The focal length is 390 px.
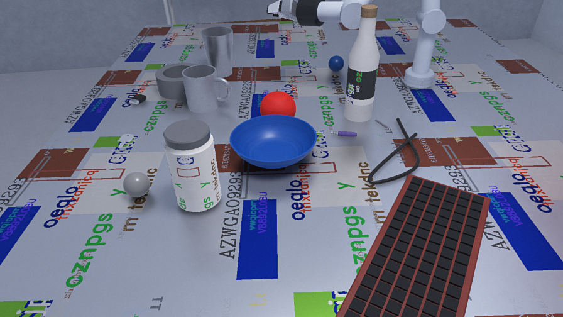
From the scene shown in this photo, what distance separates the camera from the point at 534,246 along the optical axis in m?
0.55

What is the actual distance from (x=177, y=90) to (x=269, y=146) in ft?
1.02

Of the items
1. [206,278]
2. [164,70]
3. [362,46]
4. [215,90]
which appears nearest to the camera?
[206,278]

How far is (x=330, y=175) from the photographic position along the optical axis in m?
0.69

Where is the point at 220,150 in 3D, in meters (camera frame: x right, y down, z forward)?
(-0.118, -0.015, 0.755)

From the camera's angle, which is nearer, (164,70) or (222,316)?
(222,316)

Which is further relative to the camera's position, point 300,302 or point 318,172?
point 318,172

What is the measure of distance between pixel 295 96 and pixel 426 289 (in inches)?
22.51

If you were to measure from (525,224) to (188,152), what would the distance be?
0.51 m

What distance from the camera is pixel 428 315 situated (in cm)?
44.9

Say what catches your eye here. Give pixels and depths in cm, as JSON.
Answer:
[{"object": "plug", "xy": [137, 99], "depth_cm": 91.5}, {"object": "keyboard", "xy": [421, 255], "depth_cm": 52.1}, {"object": "bowl", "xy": [273, 140], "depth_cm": 77.1}, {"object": "ball", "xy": [136, 184], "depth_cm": 62.3}]

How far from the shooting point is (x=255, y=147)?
0.75m

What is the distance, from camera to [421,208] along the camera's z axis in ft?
1.93

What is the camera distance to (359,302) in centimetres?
46.1

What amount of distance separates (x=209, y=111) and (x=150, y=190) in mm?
279

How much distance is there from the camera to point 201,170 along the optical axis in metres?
0.57

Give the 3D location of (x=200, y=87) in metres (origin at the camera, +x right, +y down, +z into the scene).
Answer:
(-0.177, -0.155, 0.841)

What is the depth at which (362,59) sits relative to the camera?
2.465ft
